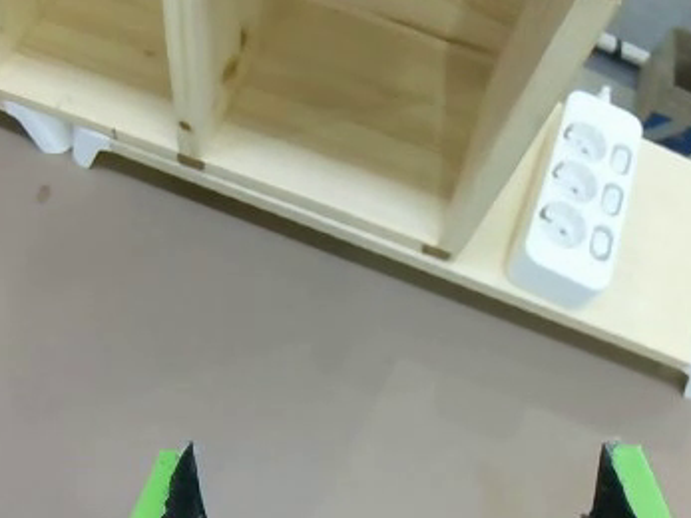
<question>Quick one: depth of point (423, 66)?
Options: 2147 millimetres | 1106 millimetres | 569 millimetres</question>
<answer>569 millimetres</answer>
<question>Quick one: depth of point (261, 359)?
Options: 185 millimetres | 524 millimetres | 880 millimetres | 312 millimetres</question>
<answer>524 millimetres</answer>
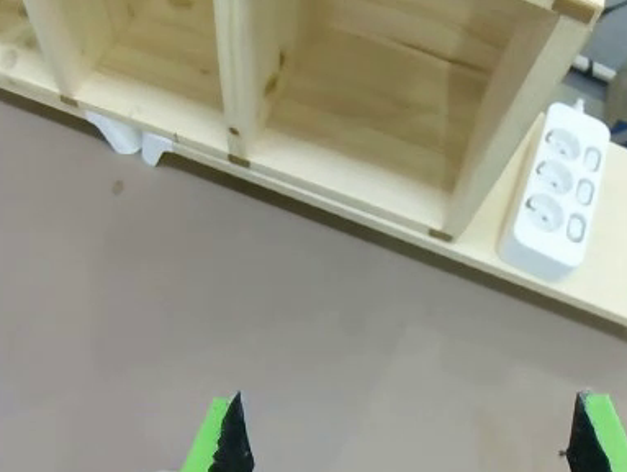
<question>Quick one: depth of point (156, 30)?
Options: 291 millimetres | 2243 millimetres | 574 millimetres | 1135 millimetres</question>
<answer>574 millimetres</answer>
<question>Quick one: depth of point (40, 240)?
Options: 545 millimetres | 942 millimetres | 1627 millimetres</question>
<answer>545 millimetres</answer>
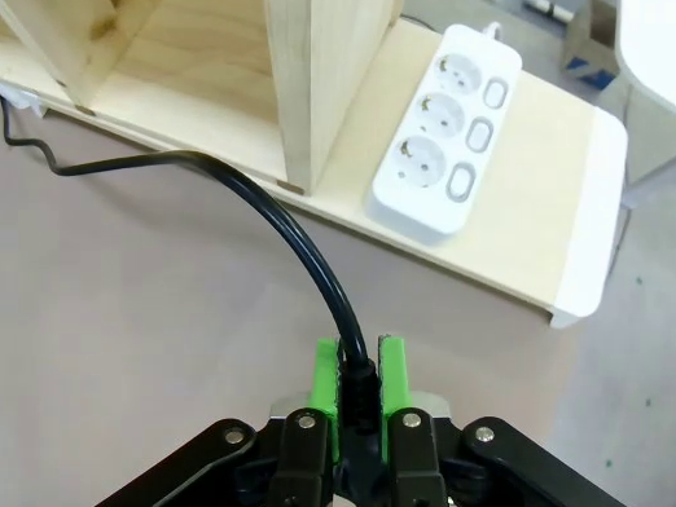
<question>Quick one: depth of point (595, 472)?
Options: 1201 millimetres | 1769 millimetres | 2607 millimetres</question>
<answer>1201 millimetres</answer>
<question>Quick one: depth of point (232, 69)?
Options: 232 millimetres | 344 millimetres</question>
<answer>344 millimetres</answer>
